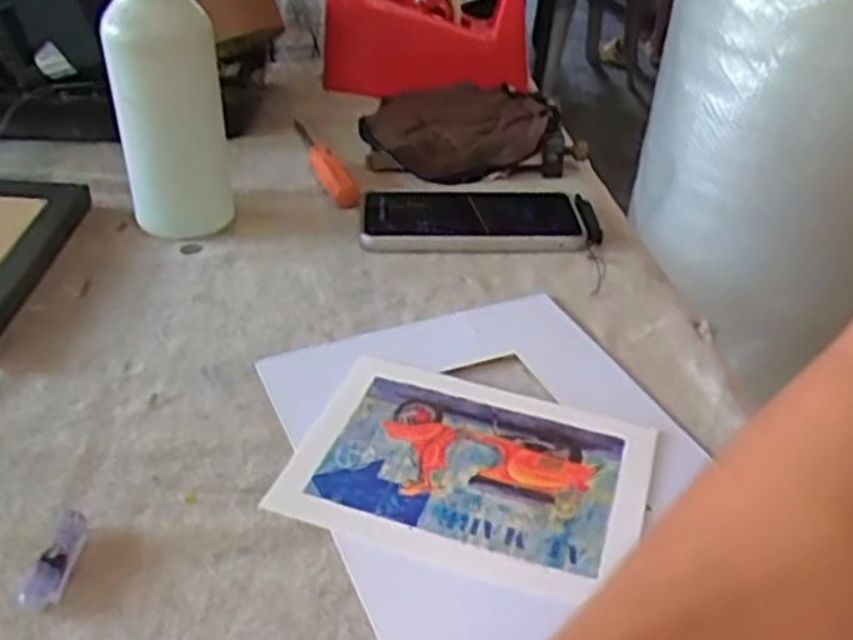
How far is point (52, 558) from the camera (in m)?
0.328
